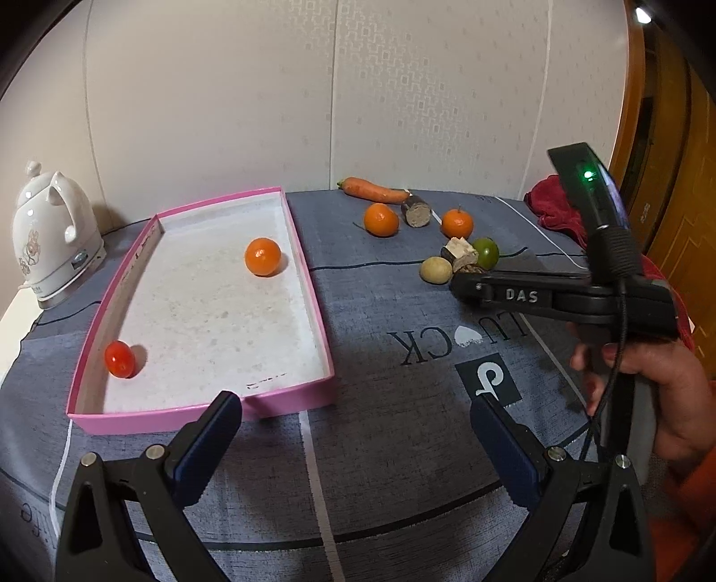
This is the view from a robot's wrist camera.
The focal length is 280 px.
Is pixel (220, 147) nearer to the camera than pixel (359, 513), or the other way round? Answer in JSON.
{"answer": "pixel (359, 513)"}
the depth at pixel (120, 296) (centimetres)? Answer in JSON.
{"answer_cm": 19.5}
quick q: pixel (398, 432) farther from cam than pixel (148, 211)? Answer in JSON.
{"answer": false}
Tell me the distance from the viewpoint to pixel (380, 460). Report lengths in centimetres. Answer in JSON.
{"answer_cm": 13.3}
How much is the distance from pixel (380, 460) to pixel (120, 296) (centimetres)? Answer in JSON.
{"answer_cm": 26.9}
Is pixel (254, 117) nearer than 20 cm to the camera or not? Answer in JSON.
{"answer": false}
